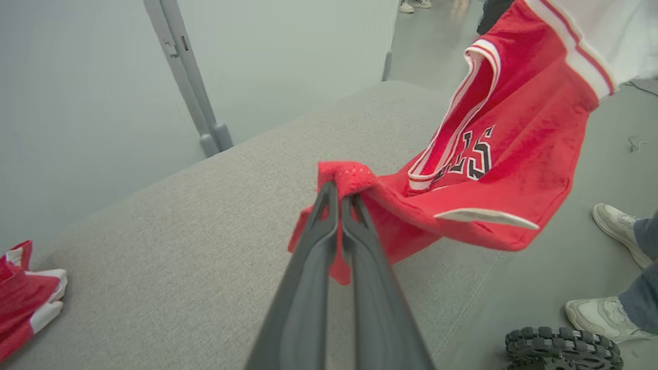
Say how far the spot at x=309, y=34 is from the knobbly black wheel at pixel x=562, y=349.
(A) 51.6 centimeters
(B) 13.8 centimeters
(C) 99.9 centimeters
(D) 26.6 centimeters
C
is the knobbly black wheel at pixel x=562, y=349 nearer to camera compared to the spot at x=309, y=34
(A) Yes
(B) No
A
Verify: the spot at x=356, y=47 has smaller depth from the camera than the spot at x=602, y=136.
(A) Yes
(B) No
A
